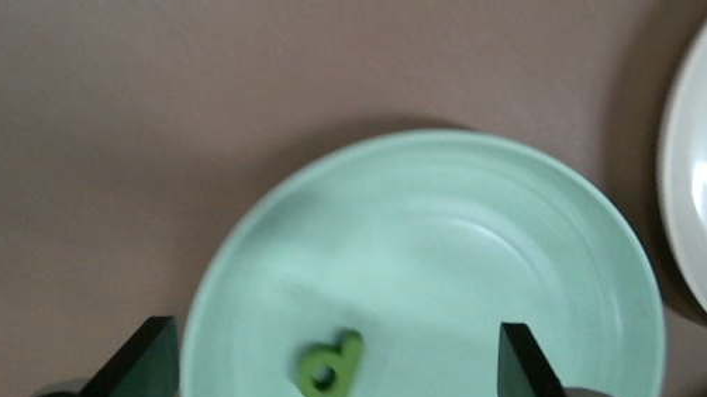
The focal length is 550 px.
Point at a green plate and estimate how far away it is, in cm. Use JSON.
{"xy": [482, 248], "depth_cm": 23.7}
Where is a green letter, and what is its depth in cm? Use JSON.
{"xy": [328, 366], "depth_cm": 23.3}
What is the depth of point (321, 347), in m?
0.232
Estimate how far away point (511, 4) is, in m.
0.228
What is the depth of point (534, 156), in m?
0.216
